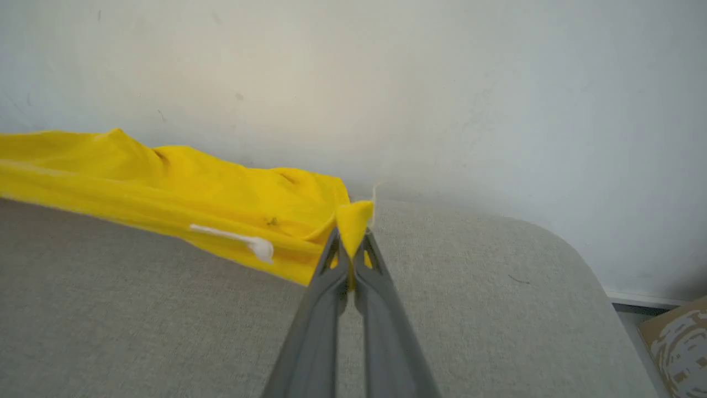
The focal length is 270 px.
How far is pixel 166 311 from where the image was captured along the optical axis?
196 millimetres

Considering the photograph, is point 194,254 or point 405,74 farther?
point 405,74

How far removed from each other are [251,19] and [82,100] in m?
0.306

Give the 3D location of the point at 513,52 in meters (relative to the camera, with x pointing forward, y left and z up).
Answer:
(0.275, -0.167, 0.150)

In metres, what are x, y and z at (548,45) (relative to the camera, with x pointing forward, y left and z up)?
(0.266, -0.198, 0.155)

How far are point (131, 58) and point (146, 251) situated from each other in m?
0.258

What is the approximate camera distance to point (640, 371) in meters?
0.221

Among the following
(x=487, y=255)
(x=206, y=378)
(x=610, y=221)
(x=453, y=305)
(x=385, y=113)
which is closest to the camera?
(x=206, y=378)

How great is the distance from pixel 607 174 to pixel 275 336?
463mm

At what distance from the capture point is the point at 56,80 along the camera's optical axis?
0.358 metres

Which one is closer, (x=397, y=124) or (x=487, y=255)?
(x=487, y=255)

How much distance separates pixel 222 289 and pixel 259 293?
2.9cm

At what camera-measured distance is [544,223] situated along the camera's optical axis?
44.7 centimetres

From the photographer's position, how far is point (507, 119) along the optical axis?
12.93 inches

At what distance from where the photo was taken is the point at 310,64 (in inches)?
12.16

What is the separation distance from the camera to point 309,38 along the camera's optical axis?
11.41 inches

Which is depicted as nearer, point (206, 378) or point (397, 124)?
point (206, 378)

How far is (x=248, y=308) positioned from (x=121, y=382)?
0.279 ft

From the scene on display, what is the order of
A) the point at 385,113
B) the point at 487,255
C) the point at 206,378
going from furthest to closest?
the point at 385,113 → the point at 487,255 → the point at 206,378

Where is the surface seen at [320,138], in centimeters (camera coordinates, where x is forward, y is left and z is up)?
(38.1, 4.5, 8.4)

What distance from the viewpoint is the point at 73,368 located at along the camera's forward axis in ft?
0.537

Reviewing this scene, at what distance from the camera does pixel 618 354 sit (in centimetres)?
22.7

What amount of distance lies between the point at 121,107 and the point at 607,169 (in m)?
0.690
